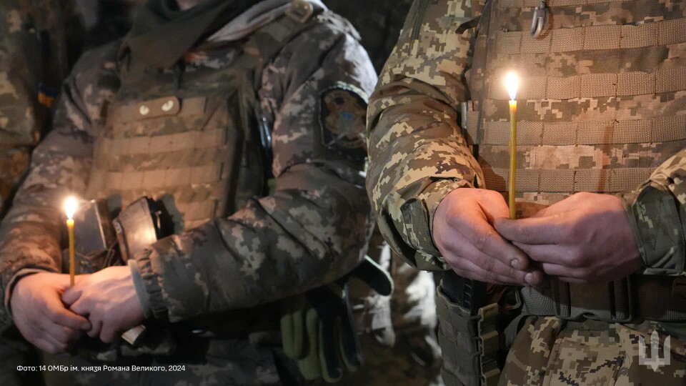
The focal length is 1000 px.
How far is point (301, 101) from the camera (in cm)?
154.8
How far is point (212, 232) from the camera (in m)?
1.485
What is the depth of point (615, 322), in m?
1.085
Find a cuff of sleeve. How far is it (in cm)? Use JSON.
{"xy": [425, 216], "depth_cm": 109.6}
